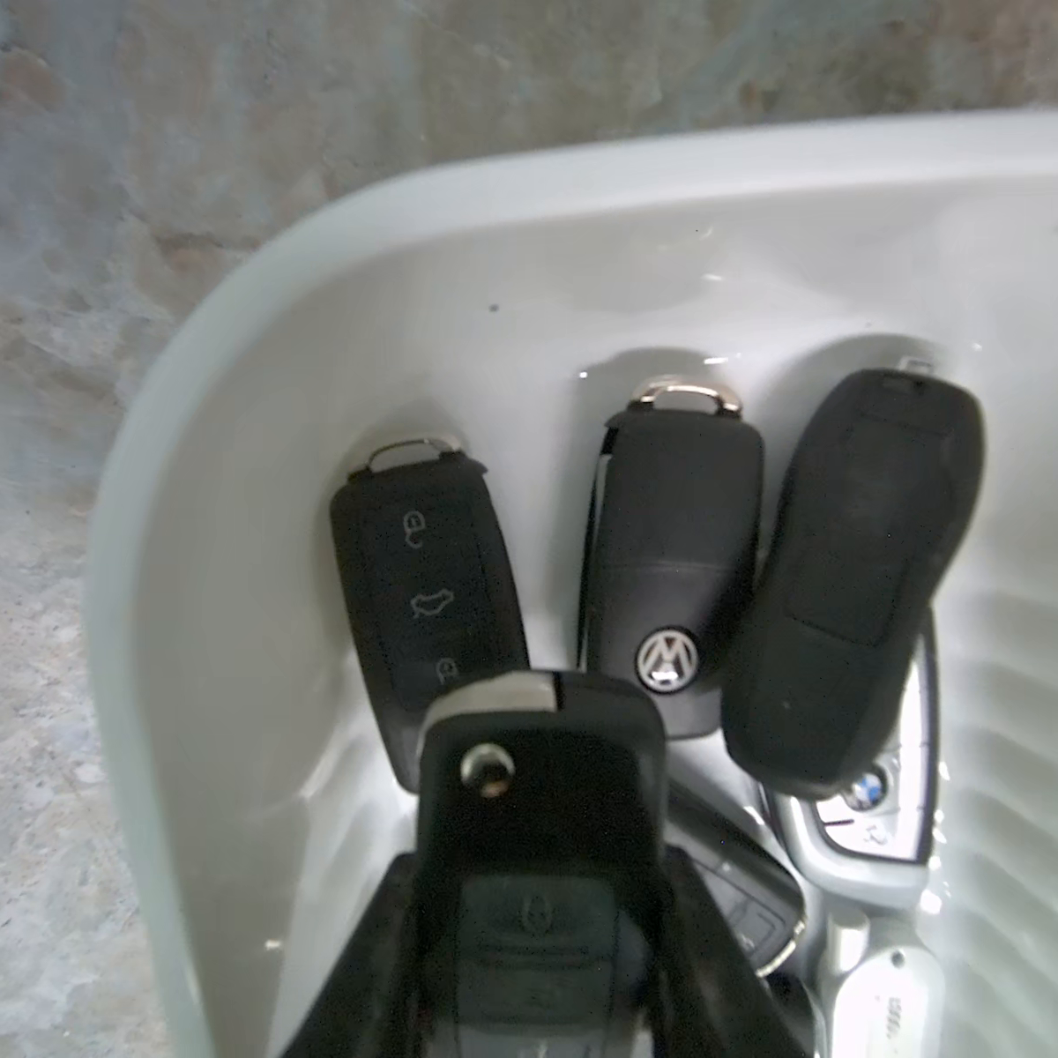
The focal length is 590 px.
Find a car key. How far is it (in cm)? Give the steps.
Pixel: (418, 538)
Edges: (351, 629), (515, 591)
Size in pixels = √((515 - 351)² + (629 - 591)²) = 168 px
Actual size ≈ 3.3 cm
Depth = focal length × actual size / size in pixels = 590 × 3.3 / 168 = 11.6 cm
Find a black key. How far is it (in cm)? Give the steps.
Pixel: (882, 479)
Edges: (780, 790), (918, 376)
Size in pixels = √((918 - 780)² + (790 - 376)²) = 436 px
Actual size ≈ 7.7 cm
Depth = focal length × actual size / size in pixels = 590 × 7.7 / 436 = 10.4 cm
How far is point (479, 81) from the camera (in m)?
0.115
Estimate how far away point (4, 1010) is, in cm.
14.9
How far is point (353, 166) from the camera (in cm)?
11.7
